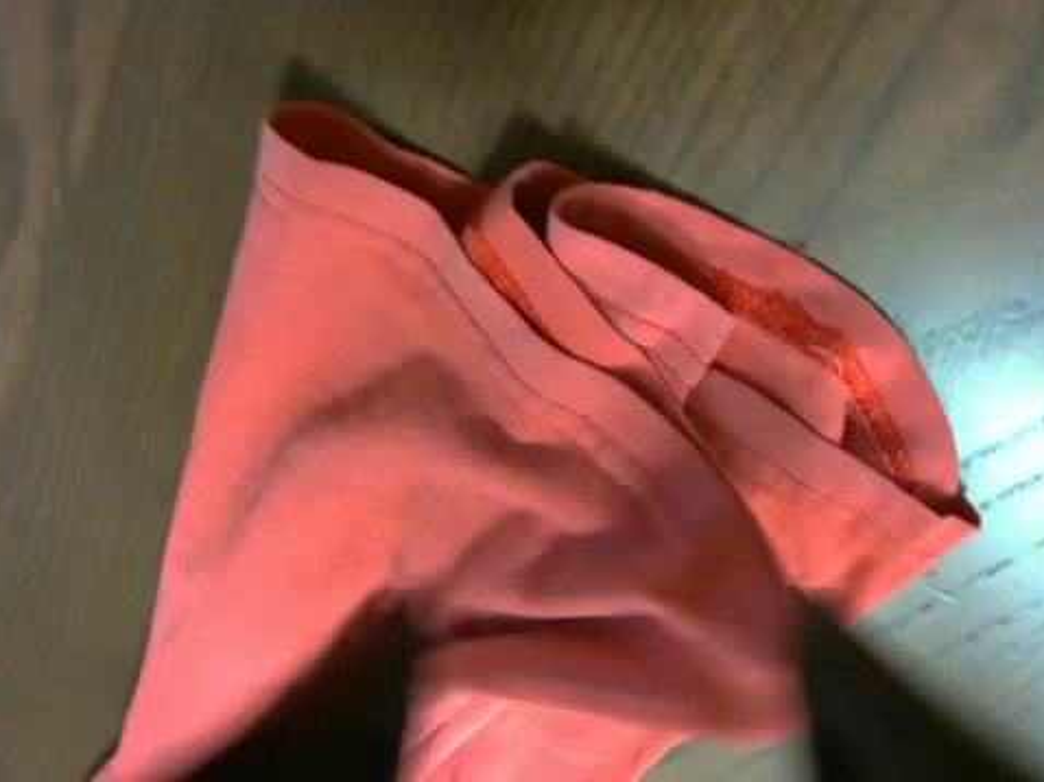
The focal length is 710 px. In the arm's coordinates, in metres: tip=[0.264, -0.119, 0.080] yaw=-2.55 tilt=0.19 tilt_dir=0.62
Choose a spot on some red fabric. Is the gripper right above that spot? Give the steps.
Red fabric: pixel (571, 424)
Where the gripper would land: (668, 408)
Offset right in the image: about -0.022 m
Offset up in the image: about -0.006 m
Image right, in the arm's axes = (cos(yaw), sin(yaw)) = (cos(-2.55), sin(-2.55)) = (-0.830, -0.558)
Image up, in the arm's axes = (-sin(yaw), cos(yaw)) = (0.558, -0.830)
Move = offset right * image right + offset up * image up = -0.022 * (-0.830, -0.558) + (-0.006) * (0.558, -0.830) = (0.015, 0.017) m
New position = tip + move = (0.264, -0.119) + (0.015, 0.017) = (0.279, -0.102) m
Distance to move = sqrt(0.015^2 + 0.017^2) = 0.023 m
Lined up (within 0.02 m)? 0.023 >= 0.02, so no
